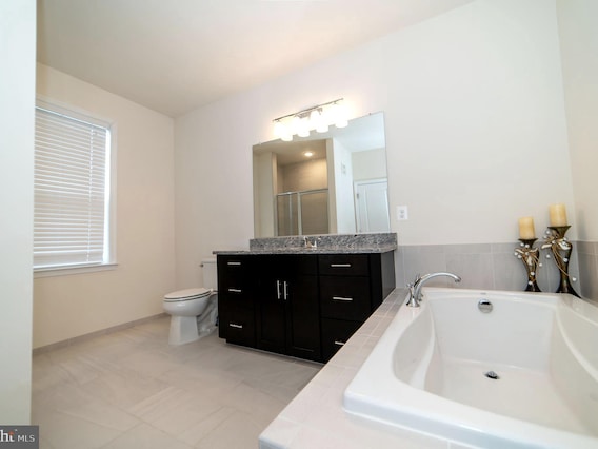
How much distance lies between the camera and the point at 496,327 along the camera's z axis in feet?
4.51

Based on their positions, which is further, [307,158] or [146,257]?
[146,257]

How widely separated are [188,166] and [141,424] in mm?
2698

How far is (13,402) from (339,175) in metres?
2.27

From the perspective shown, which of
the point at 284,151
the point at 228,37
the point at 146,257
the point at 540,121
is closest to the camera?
the point at 540,121

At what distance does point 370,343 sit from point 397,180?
140 centimetres

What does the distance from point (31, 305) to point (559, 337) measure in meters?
2.44

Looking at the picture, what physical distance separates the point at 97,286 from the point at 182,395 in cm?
176

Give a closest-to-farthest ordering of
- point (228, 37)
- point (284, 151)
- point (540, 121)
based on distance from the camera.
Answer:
point (540, 121) < point (228, 37) < point (284, 151)

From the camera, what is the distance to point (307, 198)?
236 cm

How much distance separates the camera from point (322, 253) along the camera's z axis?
1.77 meters

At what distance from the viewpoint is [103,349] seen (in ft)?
7.27

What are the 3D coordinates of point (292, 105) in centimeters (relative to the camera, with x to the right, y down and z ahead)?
(-7, -121, 248)

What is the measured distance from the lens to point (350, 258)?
1.68m

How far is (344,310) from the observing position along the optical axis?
66.1 inches

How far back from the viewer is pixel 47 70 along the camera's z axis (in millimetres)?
2320

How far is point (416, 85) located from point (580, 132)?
1.05 meters

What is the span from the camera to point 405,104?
1.96 metres

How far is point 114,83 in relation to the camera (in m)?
2.60

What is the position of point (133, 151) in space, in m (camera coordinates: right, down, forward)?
(-1.95, -0.87, 2.91)

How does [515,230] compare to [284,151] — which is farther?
[284,151]

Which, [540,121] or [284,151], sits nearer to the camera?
[540,121]

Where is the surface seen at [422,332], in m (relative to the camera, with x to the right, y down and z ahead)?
(0.62, 0.53, 1.20)
